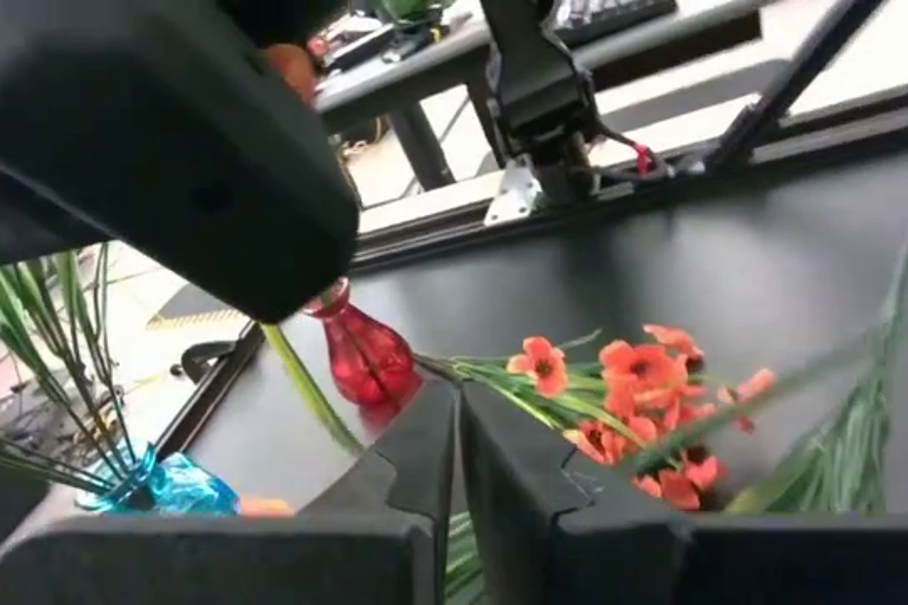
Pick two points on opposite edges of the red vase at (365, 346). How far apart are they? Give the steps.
Actual size ≈ 6.0 cm
Endpoints: (333, 377), (387, 326)
Size in pixels = √((387 - 333)² + (377 - 326)²) = 74 px
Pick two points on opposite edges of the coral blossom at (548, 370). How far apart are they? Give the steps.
Actual size ≈ 2.9 cm
Endpoints: (525, 353), (566, 383)
Size in pixels = √((566 - 525)² + (383 - 353)²) = 51 px
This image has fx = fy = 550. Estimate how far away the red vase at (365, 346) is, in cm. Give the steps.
Depth = focal length · actual size / size in pixels = 550 · 6.0 / 74 = 44.6 cm
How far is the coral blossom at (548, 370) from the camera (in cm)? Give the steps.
Depth = focal length · actual size / size in pixels = 550 · 2.9 / 51 = 31.3 cm
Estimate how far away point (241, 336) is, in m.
0.635
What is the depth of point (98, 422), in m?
0.286
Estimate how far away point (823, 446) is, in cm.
26.5
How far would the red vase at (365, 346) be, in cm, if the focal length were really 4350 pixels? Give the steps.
Depth = focal length · actual size / size in pixels = 4350 · 6.0 / 74 = 352.7 cm
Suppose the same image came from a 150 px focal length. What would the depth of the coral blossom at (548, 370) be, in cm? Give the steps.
Depth = focal length · actual size / size in pixels = 150 · 2.9 / 51 = 8.5 cm
